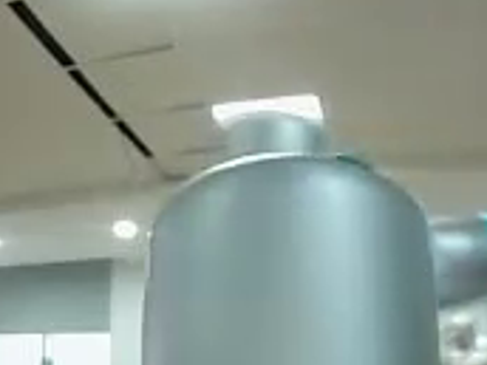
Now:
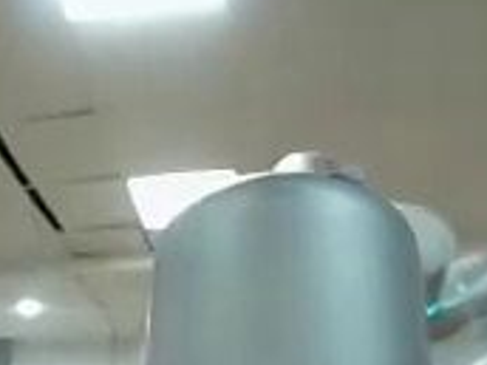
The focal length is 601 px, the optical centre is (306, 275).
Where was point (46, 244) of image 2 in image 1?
[138, 170]
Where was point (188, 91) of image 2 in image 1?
[260, 24]
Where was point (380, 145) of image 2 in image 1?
[458, 69]
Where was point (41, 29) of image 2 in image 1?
out of view
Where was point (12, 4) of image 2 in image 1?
out of view
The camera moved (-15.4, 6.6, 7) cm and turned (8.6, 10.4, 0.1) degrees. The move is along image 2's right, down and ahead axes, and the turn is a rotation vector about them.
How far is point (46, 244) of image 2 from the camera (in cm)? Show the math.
In image 1: (138, 170)
Lens distortion: too large to triangulate
Estimated depth ~ 375.1 cm
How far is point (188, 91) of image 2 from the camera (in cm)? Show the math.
In image 1: (260, 24)
Lens distortion: too large to triangulate
Estimated depth ~ 253.3 cm
